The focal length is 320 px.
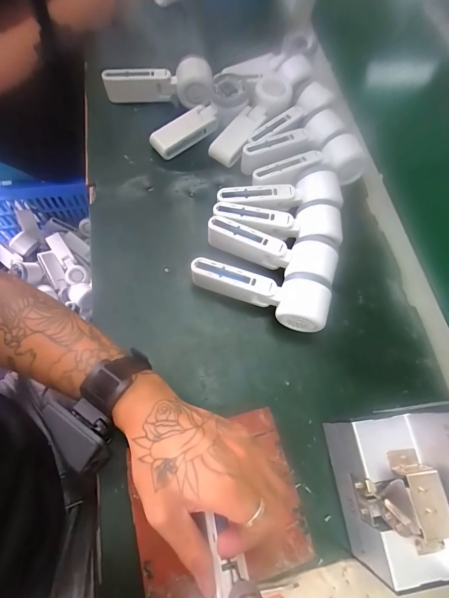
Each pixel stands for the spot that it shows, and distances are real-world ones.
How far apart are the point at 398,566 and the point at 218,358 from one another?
0.233 metres

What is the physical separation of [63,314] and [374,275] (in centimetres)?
38.0

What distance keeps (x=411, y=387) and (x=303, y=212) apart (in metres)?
0.244

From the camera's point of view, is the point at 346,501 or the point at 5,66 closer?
the point at 346,501

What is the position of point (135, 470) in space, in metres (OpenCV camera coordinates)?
(-0.069, 0.133, 0.244)

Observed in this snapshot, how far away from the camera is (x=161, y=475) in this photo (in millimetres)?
233

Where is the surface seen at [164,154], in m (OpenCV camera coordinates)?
(-0.085, -0.205, 0.448)

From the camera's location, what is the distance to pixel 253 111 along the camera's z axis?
46.9 centimetres

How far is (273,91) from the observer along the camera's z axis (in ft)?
1.543

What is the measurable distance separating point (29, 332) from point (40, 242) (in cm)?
63.9

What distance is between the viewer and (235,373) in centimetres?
36.7

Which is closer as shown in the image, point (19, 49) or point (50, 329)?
point (50, 329)

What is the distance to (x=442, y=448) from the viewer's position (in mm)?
273

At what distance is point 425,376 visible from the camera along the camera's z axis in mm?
376

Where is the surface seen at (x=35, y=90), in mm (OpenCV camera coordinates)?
(-339, -373, 566)

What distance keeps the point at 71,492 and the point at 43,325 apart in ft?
0.869

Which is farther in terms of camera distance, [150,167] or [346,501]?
[150,167]

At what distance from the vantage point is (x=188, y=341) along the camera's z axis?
37.4cm

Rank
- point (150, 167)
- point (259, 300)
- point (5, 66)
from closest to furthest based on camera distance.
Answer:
1. point (259, 300)
2. point (150, 167)
3. point (5, 66)

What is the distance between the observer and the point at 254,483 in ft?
0.755

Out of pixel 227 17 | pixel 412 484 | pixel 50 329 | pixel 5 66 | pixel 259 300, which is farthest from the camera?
pixel 227 17

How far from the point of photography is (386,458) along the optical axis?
0.272 metres

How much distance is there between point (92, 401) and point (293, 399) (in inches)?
8.44
